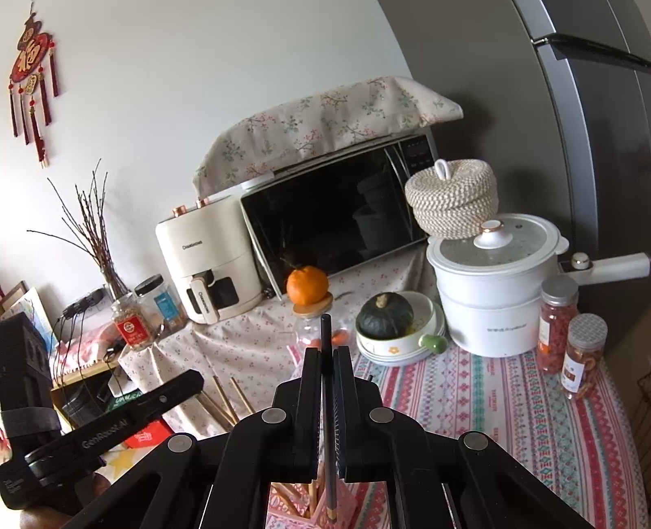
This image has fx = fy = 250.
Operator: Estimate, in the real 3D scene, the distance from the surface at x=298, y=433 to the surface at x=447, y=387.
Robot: 0.448 m
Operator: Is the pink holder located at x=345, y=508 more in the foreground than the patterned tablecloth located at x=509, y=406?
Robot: Yes
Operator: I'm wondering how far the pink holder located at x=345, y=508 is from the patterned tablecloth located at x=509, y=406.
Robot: 0.273 m
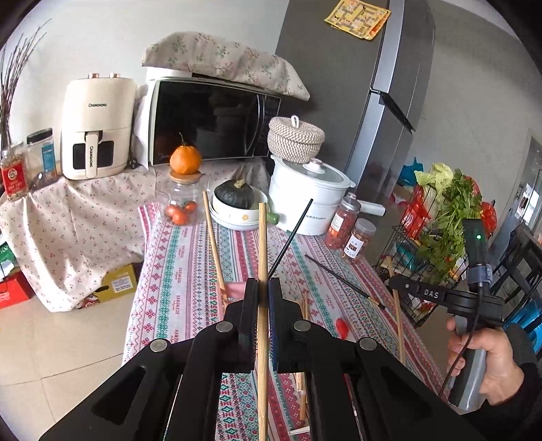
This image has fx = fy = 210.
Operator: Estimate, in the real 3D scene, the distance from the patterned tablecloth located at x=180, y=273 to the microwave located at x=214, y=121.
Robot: 0.464 m
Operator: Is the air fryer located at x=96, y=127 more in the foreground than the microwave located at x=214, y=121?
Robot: Yes
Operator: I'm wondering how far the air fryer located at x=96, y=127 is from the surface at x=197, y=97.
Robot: 0.298 m
